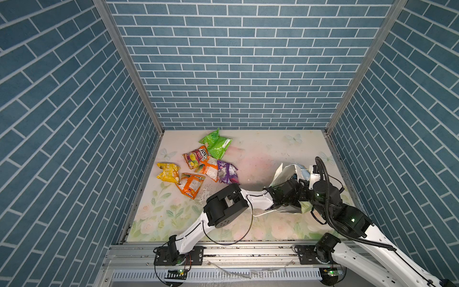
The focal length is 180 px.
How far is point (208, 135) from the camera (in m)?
1.13
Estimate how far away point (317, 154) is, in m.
1.15
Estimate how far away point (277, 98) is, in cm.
108.9
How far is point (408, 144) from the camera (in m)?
0.69
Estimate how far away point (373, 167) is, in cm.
86.5
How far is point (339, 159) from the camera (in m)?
1.15
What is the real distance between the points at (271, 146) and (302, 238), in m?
0.56
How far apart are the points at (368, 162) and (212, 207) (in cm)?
82.4
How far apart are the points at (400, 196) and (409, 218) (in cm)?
8.3
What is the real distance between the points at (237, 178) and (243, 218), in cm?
21.6
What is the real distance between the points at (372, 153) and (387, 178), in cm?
13.3
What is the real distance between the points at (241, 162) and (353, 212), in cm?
65.8
